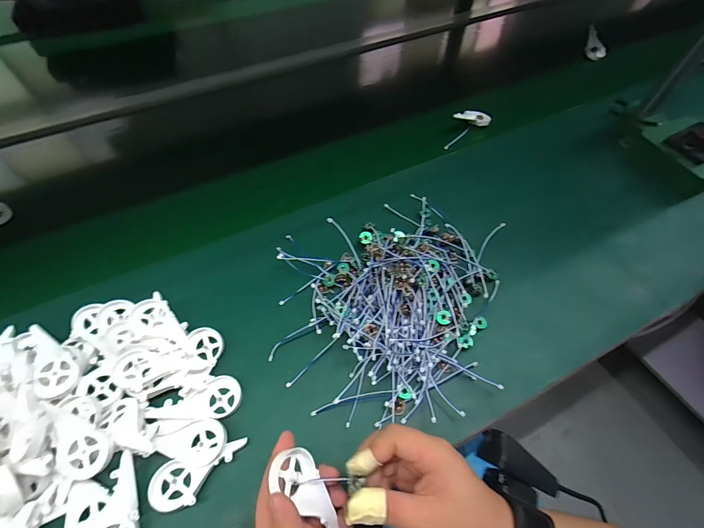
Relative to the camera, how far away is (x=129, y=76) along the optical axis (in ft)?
3.88

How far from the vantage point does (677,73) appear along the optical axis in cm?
57.5

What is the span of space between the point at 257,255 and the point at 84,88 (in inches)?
42.06

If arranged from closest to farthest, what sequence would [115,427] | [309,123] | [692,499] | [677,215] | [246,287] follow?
[115,427]
[246,287]
[677,215]
[692,499]
[309,123]

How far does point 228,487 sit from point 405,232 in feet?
1.25

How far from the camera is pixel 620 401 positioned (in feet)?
3.68

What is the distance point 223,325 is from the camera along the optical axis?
439 millimetres

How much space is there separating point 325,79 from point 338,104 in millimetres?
171

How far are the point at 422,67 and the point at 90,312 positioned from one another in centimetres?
182.2

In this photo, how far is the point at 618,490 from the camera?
114.9 centimetres

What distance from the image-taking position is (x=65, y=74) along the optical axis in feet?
3.44

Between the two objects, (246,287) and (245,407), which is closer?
(245,407)

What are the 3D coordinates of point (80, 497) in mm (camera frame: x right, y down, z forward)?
(-266, 228, 337)

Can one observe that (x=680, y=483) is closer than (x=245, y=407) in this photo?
No

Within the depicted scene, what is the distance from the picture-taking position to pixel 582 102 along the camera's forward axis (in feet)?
2.39

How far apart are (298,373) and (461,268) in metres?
0.26

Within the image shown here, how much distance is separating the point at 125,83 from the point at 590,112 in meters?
1.39

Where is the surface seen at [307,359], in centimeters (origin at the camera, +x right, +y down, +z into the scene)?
(-5.4, 11.6, 41.9)

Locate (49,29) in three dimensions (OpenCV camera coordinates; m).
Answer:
(-0.751, -0.584, 0.856)

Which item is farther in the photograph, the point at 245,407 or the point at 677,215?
the point at 677,215

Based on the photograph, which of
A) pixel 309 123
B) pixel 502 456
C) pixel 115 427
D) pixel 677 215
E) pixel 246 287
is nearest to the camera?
pixel 502 456

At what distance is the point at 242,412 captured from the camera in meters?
0.39

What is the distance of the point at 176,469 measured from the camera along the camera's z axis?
1.180 ft
